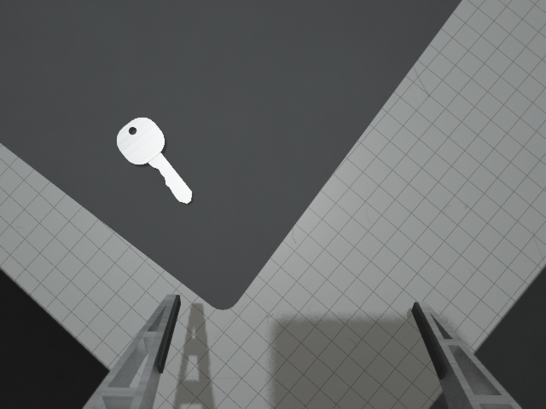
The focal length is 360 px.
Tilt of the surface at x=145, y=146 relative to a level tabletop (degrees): 0
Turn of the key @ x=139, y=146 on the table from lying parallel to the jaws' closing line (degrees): 49
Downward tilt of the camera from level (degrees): 86
